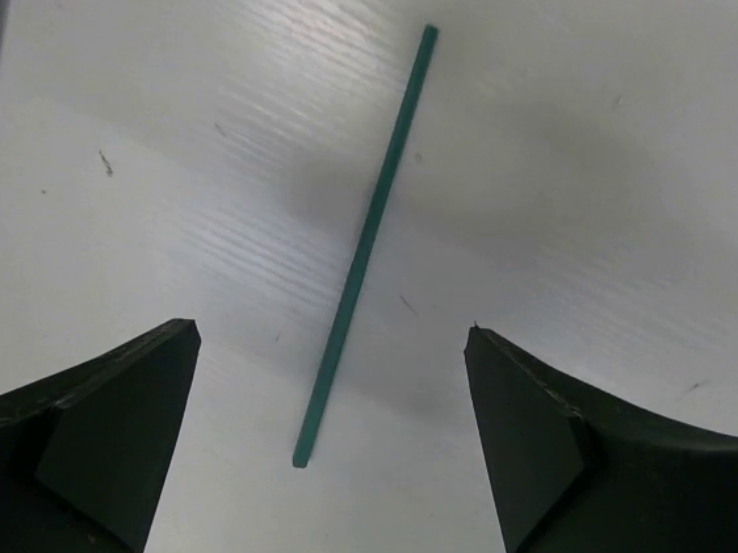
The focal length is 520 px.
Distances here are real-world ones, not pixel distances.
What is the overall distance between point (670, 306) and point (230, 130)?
0.17 metres

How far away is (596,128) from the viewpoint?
170mm

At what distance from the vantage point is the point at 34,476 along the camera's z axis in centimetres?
7.3

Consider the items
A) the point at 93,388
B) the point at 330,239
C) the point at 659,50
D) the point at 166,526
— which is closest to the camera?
the point at 93,388

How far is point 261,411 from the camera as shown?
0.758 feet

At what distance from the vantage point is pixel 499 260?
0.19m

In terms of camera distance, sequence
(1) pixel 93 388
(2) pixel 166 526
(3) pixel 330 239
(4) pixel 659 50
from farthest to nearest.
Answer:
(2) pixel 166 526 > (3) pixel 330 239 > (4) pixel 659 50 > (1) pixel 93 388

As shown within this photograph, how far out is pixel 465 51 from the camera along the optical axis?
0.540 feet

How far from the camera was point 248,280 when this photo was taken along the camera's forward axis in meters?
0.20

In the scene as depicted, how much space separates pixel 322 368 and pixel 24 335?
0.14 metres

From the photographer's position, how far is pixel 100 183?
7.67 inches

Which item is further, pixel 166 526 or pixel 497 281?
pixel 166 526

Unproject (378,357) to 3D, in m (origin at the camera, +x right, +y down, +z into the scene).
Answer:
(0.004, 0.034, 0.213)

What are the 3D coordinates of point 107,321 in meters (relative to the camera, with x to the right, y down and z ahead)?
(-0.115, 0.020, 0.220)

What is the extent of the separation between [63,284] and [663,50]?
0.24 m

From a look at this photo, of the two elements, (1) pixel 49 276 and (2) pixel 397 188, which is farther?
(1) pixel 49 276

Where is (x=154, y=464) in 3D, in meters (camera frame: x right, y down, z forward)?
(-0.050, 0.044, 0.118)

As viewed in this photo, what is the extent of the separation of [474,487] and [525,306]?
0.09m

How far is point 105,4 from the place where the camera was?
0.554ft

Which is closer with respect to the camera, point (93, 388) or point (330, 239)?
point (93, 388)

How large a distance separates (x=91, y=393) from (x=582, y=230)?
0.526 feet

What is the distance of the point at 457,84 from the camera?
0.554ft

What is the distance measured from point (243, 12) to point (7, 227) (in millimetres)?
134
